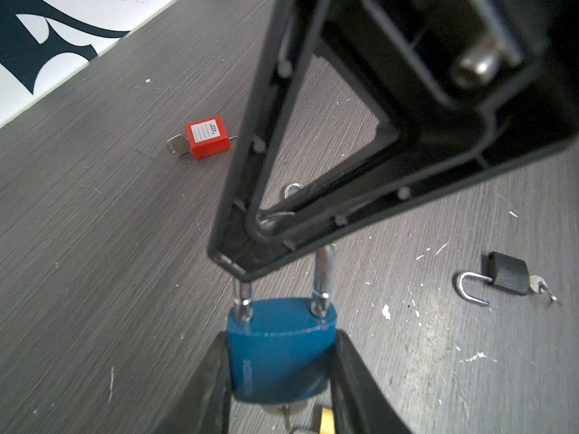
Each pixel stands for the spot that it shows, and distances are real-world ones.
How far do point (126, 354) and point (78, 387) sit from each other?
4.0 cm

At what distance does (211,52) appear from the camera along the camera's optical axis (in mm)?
387

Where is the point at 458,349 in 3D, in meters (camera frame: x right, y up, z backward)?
(0.147, -0.108, -0.224)

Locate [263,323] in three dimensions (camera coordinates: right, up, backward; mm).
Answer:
(-9, -33, -81)

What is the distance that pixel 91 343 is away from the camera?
8.28 inches

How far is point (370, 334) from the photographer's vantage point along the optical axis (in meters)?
0.225

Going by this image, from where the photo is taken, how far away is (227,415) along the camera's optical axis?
0.091 meters

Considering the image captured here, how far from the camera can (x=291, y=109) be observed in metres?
0.049

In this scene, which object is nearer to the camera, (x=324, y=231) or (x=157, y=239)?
(x=324, y=231)

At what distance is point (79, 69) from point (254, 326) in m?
0.504

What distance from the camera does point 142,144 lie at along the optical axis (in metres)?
0.303

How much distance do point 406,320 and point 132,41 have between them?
0.553 meters

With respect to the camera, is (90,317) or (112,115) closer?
(90,317)

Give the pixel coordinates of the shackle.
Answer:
(323, 270)

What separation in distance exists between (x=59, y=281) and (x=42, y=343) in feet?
0.165

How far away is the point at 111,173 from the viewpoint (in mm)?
283

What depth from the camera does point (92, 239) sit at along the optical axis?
0.816 feet

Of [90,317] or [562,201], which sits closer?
[90,317]

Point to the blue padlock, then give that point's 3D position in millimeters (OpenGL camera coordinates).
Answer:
[280,364], at (-3, -45, -82)
